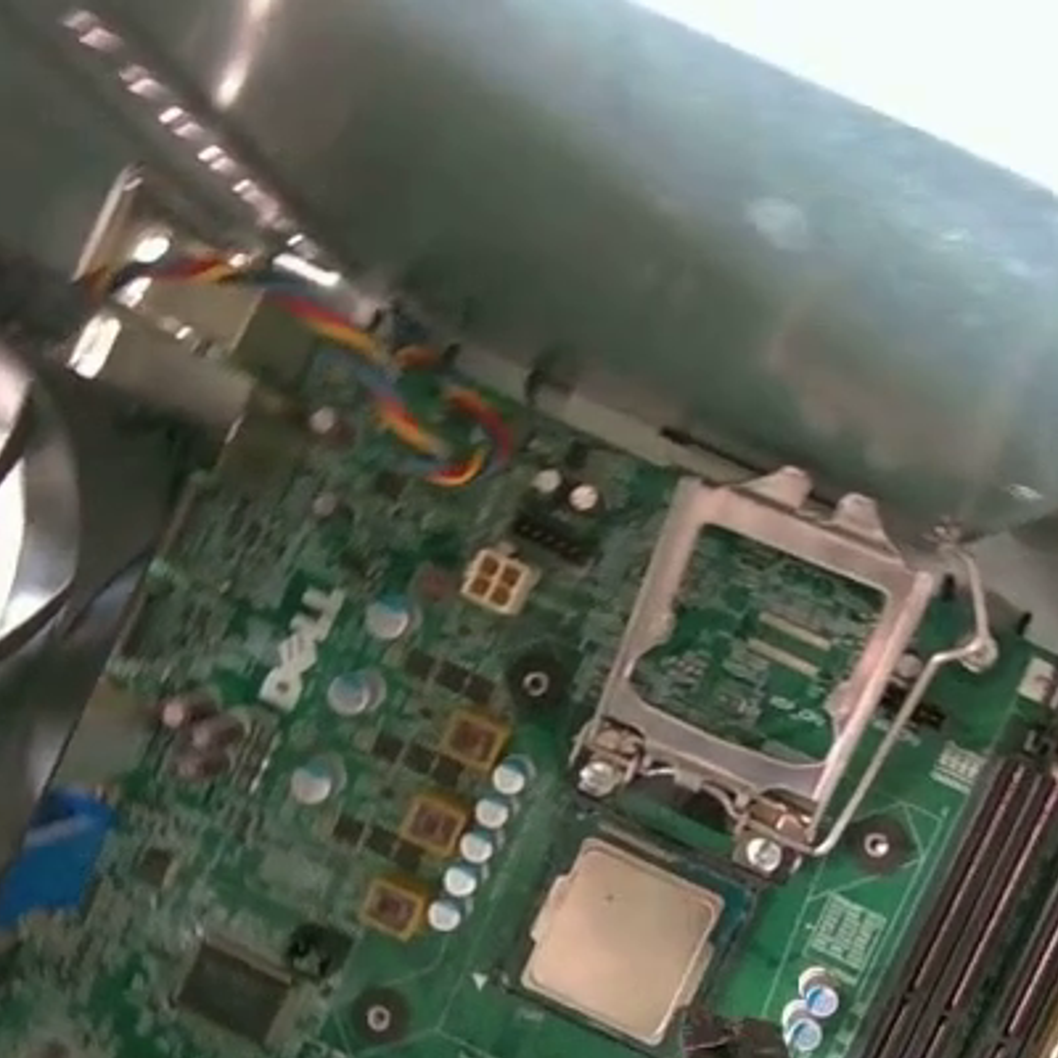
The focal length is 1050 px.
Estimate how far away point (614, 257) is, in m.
0.127
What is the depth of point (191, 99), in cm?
14.2
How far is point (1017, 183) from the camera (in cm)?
7.1
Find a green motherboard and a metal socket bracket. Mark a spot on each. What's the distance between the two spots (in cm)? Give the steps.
Green motherboard: pixel (316, 972), depth ≈ 21.0 cm
Metal socket bracket: pixel (781, 794), depth ≈ 20.9 cm
Difference in the image plane ≈ 10.0 cm
Depth difference = 21.0 - 20.9 = 0.1 cm
Distance = √(difference in the image plane² + depth difference²) = √(10.0² + 0.1²) = 10.0 cm
